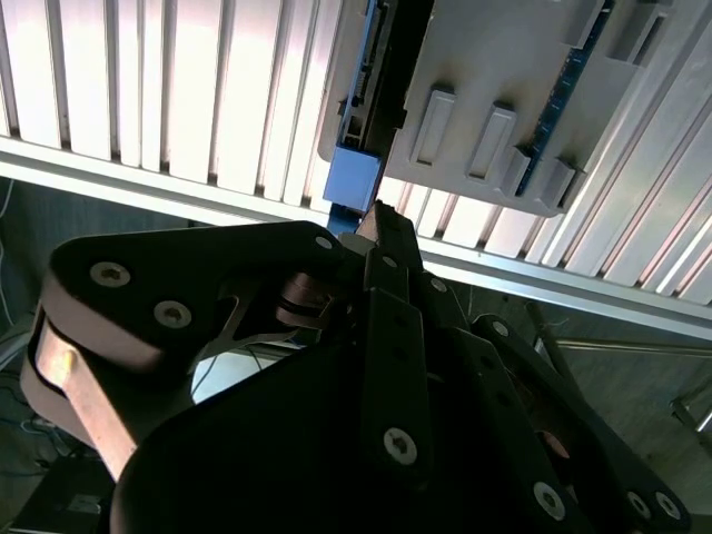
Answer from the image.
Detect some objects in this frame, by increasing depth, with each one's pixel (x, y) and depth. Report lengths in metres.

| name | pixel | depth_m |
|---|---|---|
| blue circuit board | [575, 62] | 0.290 |
| metal tube frame | [583, 345] | 1.256 |

